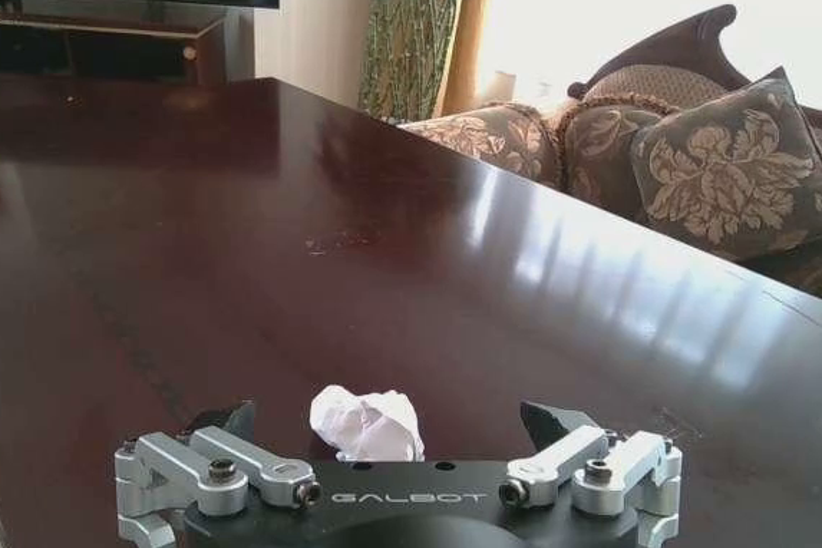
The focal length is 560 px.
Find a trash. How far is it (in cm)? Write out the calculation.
Location: (366, 425)
Edge pixels: (310, 423), (418, 423)
Size in pixels = 418 - 310 = 108 px
Real size ≈ 4.3 cm
Depth = focal length × real size / size in pixels = 560 × 4.3 / 108 = 22.3 cm
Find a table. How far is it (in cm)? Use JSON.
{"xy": [198, 223], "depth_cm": 39.8}
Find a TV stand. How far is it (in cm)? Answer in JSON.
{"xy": [69, 36], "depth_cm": 204.7}
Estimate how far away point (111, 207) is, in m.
0.406
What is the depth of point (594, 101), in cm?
141.5
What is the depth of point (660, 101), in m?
1.332
